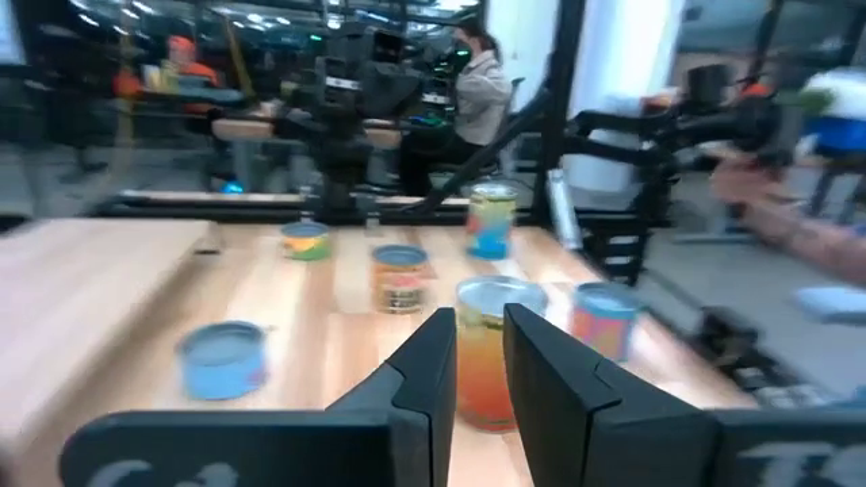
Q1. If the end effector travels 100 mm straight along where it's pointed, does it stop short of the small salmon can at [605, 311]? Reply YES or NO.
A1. YES.

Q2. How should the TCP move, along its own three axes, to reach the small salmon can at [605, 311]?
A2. It's 147 mm right, 141 mm down and 270 mm forward in the gripper's frame.

